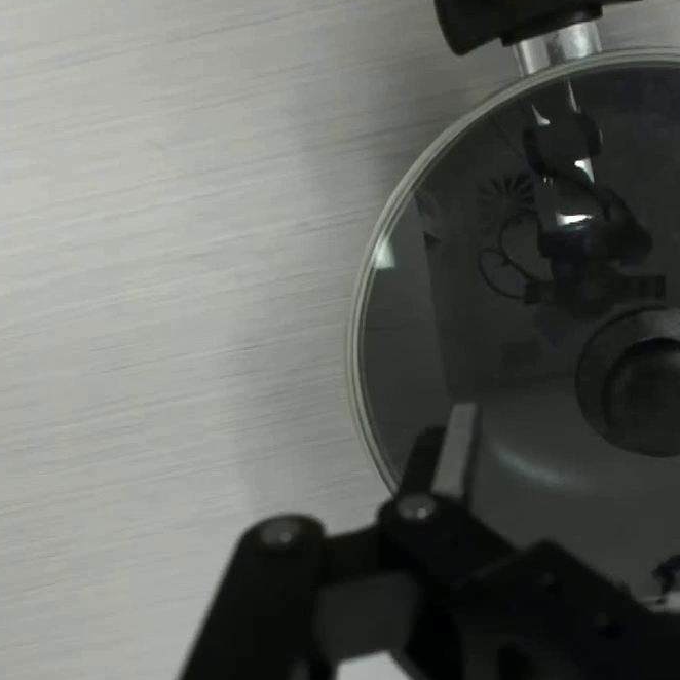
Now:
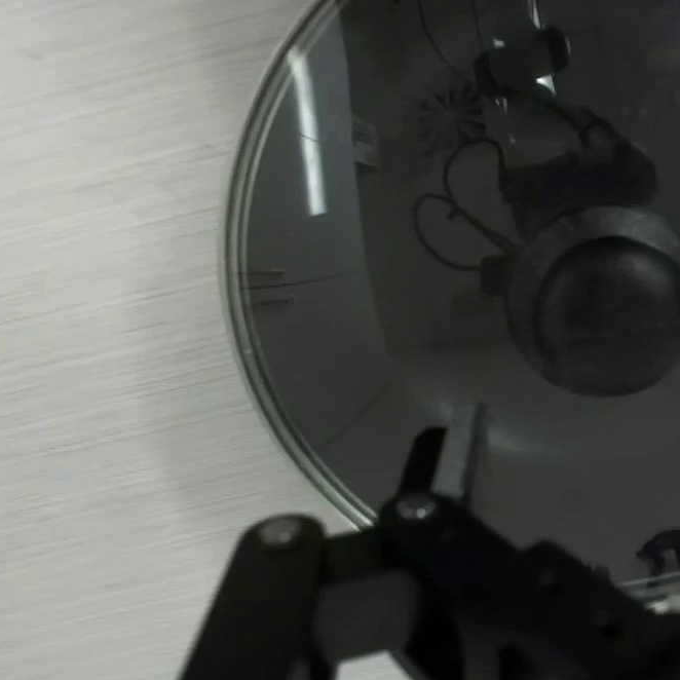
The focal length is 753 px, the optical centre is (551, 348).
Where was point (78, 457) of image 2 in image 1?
[173, 483]
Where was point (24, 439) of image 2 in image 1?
[126, 467]
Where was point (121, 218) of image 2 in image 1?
[225, 281]
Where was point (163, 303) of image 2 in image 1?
[256, 353]
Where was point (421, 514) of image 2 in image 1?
on the gripper
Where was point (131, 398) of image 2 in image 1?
[223, 433]
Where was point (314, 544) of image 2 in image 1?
on the gripper
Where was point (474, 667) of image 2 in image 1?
on the gripper
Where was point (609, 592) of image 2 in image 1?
on the gripper
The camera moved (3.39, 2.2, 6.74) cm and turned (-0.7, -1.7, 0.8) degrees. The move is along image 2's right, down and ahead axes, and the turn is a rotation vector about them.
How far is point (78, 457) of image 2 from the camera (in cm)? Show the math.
Same point in image 1: (173, 483)
Lens distortion: small
Without the rotation = (173, 483) rotated by (0.7, 1.7, -0.8) degrees = (203, 477)
Parallax in x = 203 − 78 = 125 px
Pixels from centre = 203 − 551 = -348 px
Depth = (focal length × move right − pixels from centre × move ahead) ÷ parallax = (753 × 3.39 − (-348) × 6.74) ÷ 125 = (2552.67 − (-2345.52)) ÷ 125 = 4898.19 ÷ 125 = 39.2 cm
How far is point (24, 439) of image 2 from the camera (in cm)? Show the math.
Same point in image 1: (126, 467)
Lens distortion: small
Without the rotation = (126, 467) rotated by (0.7, 1.7, -0.8) degrees = (157, 461)
Parallax in x = 157 − 24 = 133 px
Pixels from centre = 157 − 551 = -394 px
Depth = (focal length × move right − pixels from centre × move ahead) ÷ parallax = (753 × 3.39 − (-394) × 6.74) ÷ 133 = (2552.67 − (-2655.56)) ÷ 133 = 5208.23 ÷ 133 = 39.2 cm
